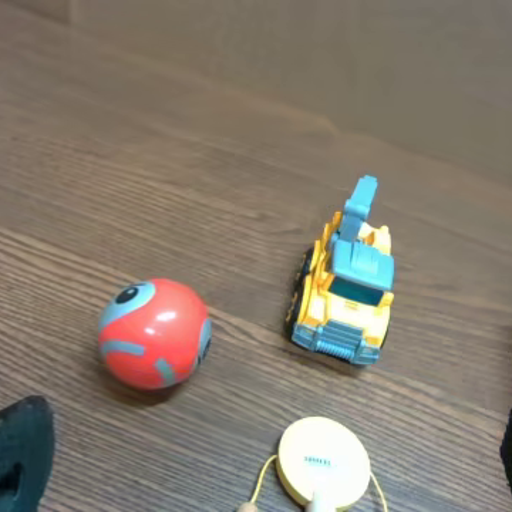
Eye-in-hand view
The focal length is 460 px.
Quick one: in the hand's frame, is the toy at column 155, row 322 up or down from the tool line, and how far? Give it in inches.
Down: 2.1 inches
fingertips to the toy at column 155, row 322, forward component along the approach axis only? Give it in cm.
11.6 centimeters
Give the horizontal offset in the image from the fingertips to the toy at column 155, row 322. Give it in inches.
Left: 2.4 inches
